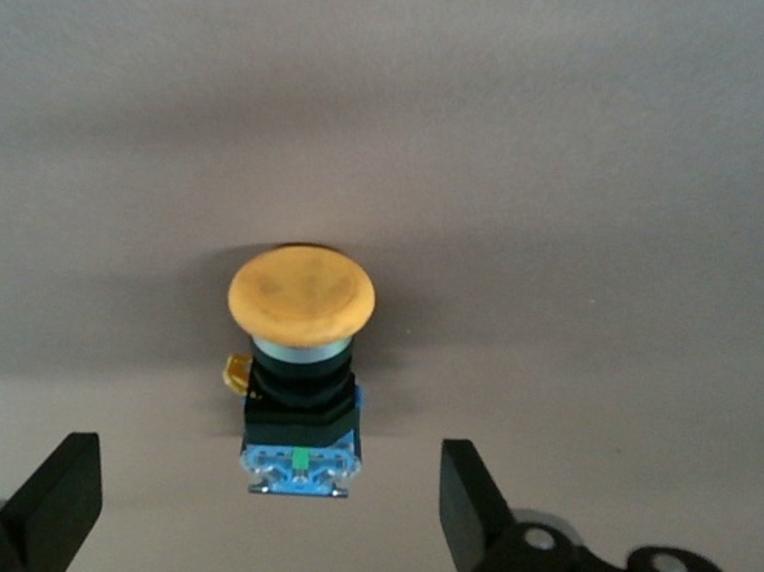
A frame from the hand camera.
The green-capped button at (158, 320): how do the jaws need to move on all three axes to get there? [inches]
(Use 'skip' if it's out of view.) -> skip
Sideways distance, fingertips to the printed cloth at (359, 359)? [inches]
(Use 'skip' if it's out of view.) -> skip
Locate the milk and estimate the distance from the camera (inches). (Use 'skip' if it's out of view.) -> skip
At which pixel can you see the button, and how far away, in inches? (Use 'skip' if it's out of view.) -> (296, 351), 6.1 in
